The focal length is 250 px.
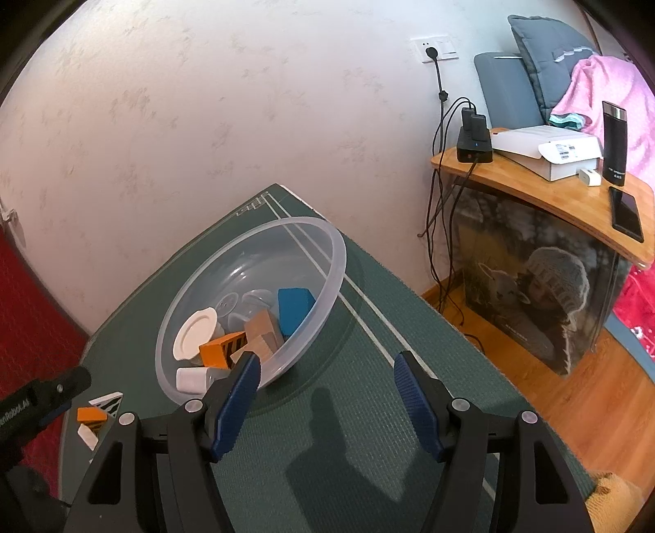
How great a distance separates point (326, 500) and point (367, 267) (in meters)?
0.184

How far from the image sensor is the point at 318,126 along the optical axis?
0.505 meters

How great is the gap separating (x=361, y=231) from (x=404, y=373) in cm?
62.4

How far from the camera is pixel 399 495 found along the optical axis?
93 millimetres

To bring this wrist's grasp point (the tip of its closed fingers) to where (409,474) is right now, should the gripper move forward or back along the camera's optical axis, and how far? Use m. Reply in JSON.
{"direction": "back", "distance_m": 0.029}

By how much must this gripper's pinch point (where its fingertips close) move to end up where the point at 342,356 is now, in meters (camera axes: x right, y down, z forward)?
(0.008, 0.011, 0.042)

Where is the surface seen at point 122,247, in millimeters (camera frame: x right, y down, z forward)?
(-535, -106, 483)

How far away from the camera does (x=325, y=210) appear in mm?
626

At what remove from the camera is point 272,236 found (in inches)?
11.62

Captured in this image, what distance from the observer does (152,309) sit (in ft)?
1.231

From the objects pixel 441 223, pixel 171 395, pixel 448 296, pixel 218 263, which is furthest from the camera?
pixel 448 296

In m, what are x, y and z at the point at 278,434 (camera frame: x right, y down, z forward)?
(-0.034, 0.097, 0.145)

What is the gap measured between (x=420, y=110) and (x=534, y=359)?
844 millimetres

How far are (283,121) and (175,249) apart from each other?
0.404 m

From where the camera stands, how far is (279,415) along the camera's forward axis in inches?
6.12

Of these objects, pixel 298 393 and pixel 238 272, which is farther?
pixel 238 272

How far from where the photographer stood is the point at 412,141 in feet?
1.924

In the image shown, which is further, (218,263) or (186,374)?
(218,263)

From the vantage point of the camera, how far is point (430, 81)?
1.619 feet

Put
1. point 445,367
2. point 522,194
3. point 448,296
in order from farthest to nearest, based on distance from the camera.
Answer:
point 448,296 > point 522,194 > point 445,367

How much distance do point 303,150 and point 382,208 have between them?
0.274m

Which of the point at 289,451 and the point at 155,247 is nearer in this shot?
the point at 289,451

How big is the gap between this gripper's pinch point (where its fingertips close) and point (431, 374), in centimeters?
6.1

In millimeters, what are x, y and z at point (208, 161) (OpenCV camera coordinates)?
(-273, -285, 470)

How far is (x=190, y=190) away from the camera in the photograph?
1.606 feet

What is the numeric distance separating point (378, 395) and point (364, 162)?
59.0cm

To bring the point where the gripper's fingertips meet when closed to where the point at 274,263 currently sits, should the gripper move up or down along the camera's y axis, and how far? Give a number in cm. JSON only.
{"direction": "up", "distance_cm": 6.5}
